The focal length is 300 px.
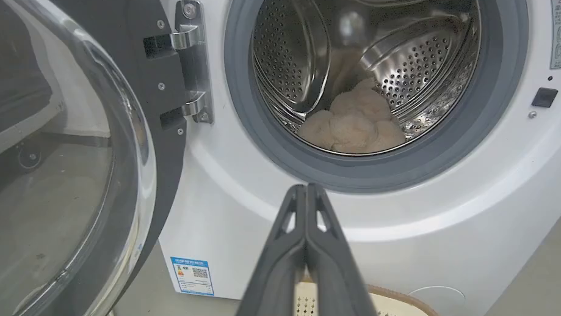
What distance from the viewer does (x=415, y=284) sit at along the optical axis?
1.600 ft

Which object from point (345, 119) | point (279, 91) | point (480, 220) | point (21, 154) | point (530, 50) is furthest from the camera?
point (279, 91)

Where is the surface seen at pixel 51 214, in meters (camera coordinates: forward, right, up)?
(0.274, -0.203, -0.051)

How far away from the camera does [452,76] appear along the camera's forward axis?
0.665m

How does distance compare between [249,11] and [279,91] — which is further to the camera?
[279,91]

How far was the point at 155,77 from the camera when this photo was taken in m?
0.305

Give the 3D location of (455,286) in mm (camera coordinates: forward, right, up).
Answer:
(477, 302, -223)

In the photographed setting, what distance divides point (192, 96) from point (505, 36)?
35.6 cm

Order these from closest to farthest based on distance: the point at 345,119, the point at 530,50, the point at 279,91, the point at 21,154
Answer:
1. the point at 21,154
2. the point at 530,50
3. the point at 345,119
4. the point at 279,91

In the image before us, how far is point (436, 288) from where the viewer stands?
1.593 feet

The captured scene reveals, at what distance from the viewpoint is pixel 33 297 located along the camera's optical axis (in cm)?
26.8

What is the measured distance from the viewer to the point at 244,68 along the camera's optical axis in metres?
0.362

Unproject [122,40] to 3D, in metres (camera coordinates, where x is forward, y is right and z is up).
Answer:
(0.265, -0.133, 0.099)

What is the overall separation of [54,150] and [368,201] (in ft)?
1.206

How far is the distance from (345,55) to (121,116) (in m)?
0.599

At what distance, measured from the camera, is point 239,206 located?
1.487ft

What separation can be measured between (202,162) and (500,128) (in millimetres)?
392

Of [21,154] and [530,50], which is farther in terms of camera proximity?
[530,50]

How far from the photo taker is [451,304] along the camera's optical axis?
50.4 cm

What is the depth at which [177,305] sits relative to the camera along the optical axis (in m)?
0.610

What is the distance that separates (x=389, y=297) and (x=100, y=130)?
462 mm

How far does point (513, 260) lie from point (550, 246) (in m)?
0.482
